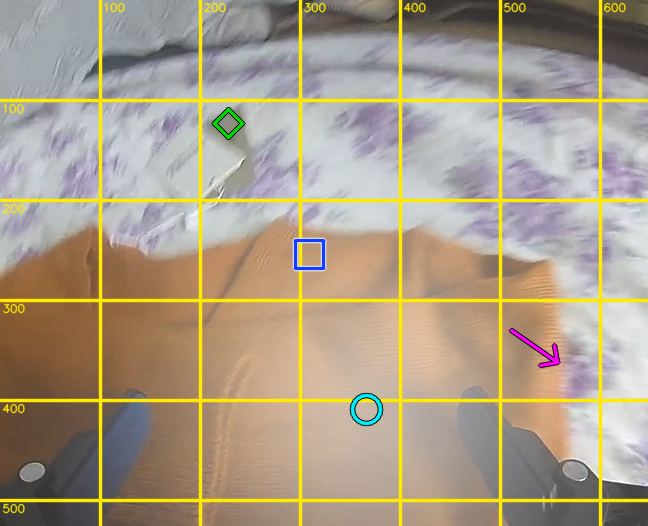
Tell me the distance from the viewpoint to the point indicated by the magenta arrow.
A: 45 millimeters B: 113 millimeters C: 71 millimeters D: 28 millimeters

B

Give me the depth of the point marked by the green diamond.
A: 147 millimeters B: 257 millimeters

B

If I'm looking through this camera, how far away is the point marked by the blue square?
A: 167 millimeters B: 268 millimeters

A

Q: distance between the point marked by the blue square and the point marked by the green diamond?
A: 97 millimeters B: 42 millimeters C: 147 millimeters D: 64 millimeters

C

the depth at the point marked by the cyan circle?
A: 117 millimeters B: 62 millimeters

A

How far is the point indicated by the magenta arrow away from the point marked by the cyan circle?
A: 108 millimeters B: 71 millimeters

B

